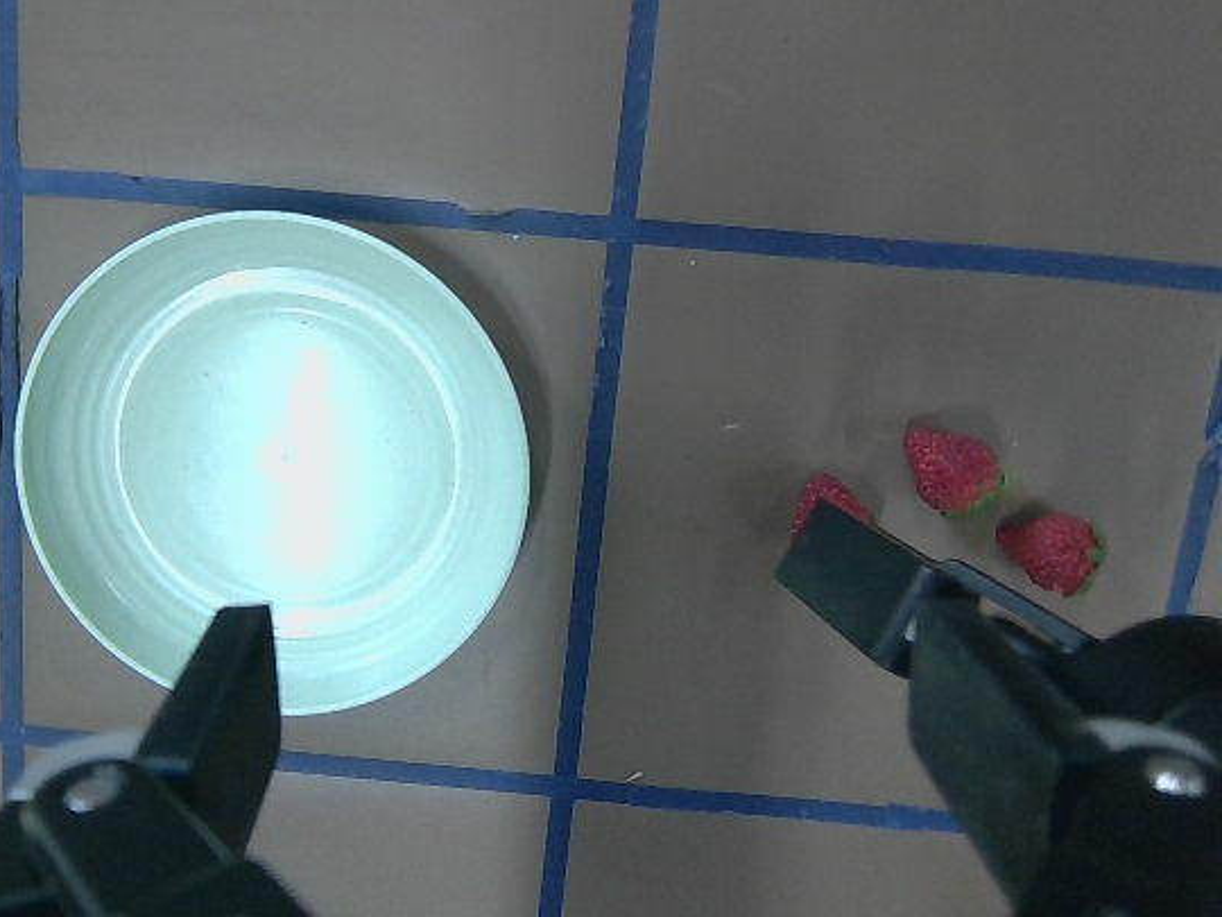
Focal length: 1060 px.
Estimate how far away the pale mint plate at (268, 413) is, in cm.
40.1
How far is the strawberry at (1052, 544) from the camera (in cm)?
40.1
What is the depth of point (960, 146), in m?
0.39
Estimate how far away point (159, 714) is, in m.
0.12
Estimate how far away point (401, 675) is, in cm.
41.6
